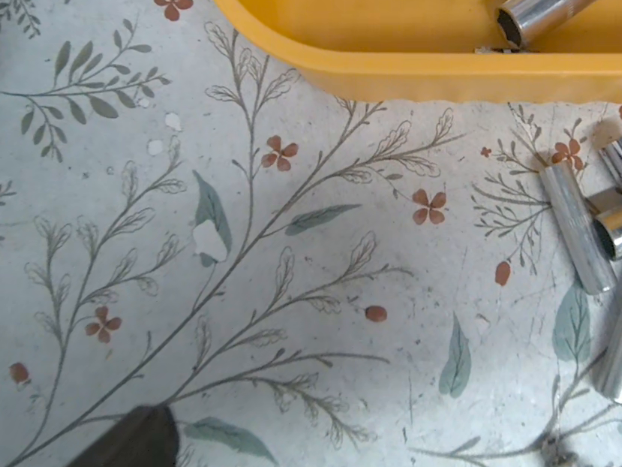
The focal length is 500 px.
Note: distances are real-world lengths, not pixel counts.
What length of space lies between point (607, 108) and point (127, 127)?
19.3 centimetres

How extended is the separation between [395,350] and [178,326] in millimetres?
81

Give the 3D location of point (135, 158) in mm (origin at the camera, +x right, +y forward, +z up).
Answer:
(-67, 219, 30)

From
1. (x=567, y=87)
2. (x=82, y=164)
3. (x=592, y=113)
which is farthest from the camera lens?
(x=82, y=164)

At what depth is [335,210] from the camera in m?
0.200

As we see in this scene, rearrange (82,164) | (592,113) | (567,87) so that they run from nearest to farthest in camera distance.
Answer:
(567,87) → (592,113) → (82,164)

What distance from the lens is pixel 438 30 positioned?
19.2 cm

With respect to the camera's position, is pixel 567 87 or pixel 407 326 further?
pixel 407 326

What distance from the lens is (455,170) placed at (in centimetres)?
19.0

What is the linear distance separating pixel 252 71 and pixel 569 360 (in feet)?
0.532

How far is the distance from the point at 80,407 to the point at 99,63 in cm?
12.4

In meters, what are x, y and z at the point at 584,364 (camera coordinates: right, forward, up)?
(0.099, 0.176, -0.045)

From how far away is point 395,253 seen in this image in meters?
0.194

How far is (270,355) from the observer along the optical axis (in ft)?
0.665

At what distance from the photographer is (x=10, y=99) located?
232 millimetres

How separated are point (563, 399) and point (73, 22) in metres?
0.241

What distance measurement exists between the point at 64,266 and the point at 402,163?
13.4 centimetres

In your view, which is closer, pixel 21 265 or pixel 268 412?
pixel 268 412

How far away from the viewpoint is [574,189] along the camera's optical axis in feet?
0.564

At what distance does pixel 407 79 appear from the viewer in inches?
5.50

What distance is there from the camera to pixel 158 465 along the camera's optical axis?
107 millimetres

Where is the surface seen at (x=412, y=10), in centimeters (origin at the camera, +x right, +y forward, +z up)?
(4.1, 19.4, 8.6)

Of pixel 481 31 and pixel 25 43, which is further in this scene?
pixel 25 43
